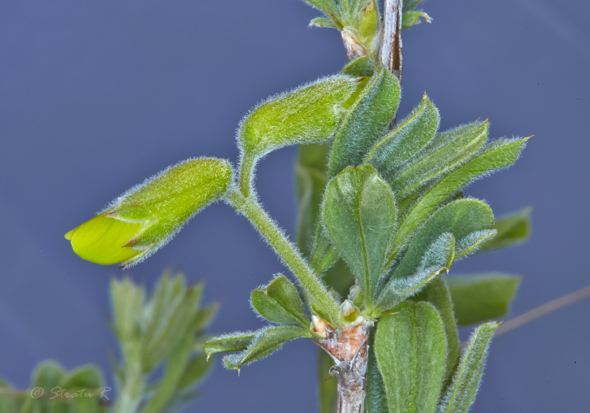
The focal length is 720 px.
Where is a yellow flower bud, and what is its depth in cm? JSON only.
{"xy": [151, 213], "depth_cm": 5.3}
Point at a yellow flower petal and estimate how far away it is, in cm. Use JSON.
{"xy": [104, 240], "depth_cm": 5.3}
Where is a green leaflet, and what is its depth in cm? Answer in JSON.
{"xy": [360, 222], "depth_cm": 5.1}
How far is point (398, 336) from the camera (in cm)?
5.3
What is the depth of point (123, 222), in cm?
5.3
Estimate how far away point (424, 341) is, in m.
0.053
